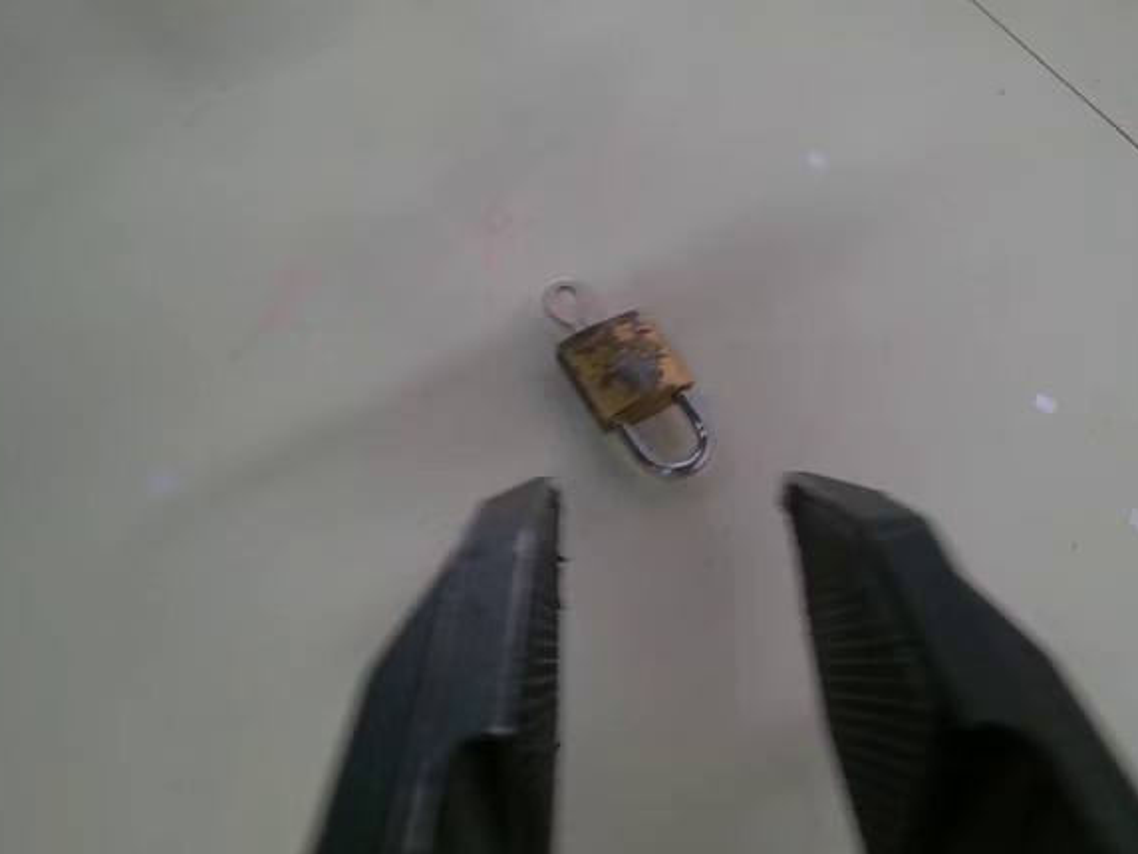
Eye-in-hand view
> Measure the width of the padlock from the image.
2.1cm.
